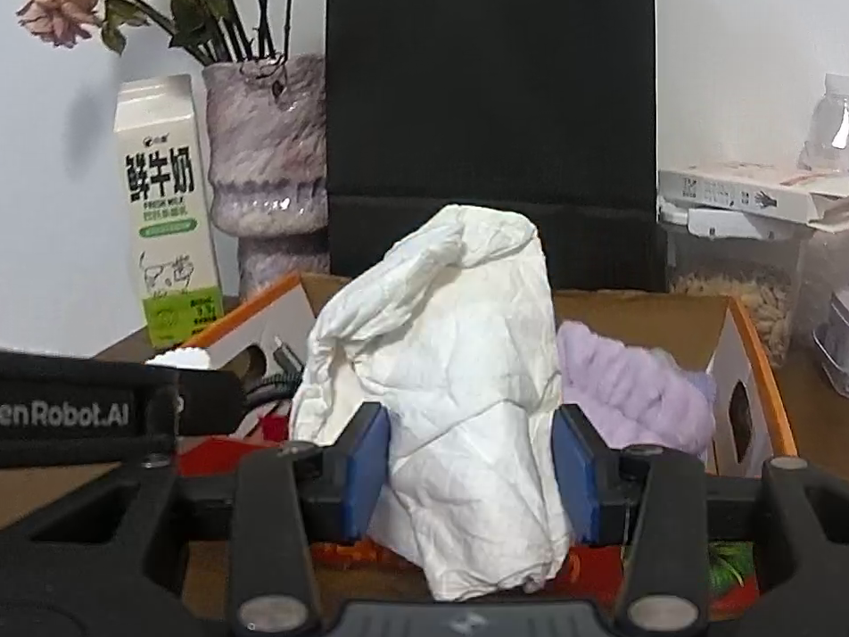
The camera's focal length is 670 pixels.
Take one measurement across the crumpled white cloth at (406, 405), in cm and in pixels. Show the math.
Real size ≈ 6.7 cm
Edge pixels: (290, 412), (562, 396)
Apparent size = sqrt((562 - 290)^2 + (412 - 396)^2) = 272 px
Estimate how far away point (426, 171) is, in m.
0.49
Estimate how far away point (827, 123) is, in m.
0.47
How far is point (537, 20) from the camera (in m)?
0.43
